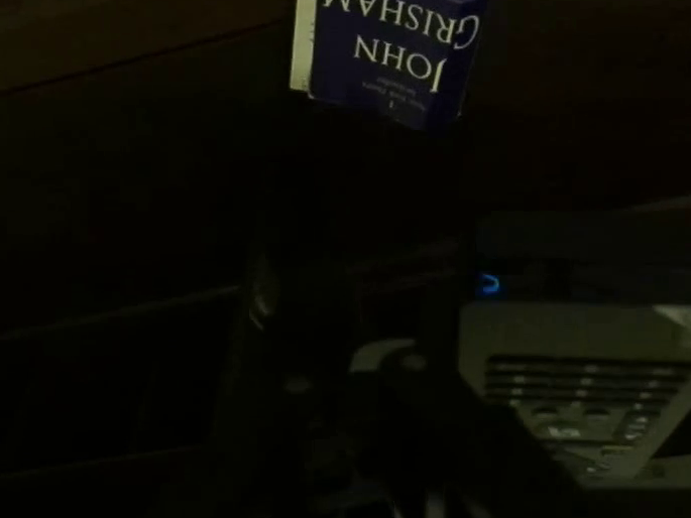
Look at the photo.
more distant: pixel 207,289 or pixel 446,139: Pixel 207,289
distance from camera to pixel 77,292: 666 mm
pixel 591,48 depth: 436 mm
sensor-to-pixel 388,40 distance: 401 mm
